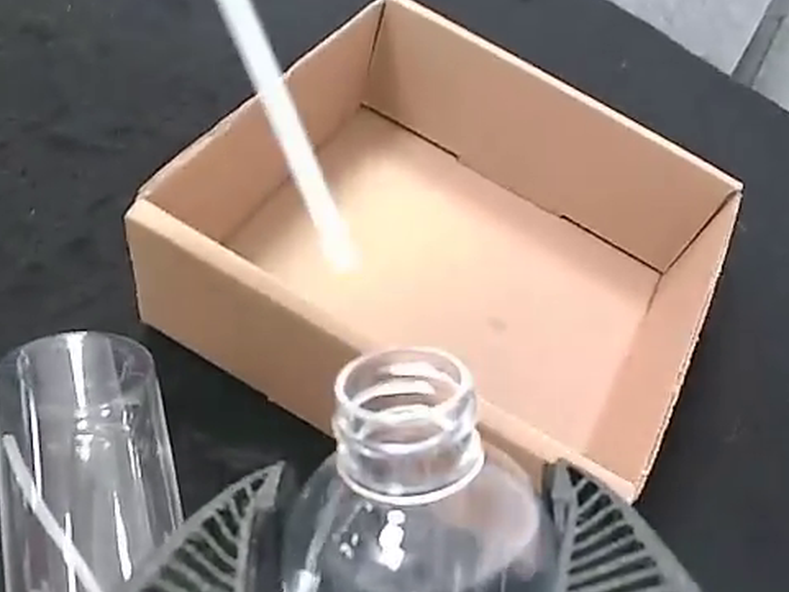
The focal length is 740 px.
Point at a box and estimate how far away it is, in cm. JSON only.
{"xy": [484, 256], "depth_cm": 29.7}
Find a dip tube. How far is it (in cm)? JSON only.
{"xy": [281, 120], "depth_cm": 26.2}
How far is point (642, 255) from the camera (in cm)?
31.2
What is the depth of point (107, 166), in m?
0.280
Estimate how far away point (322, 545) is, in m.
0.109
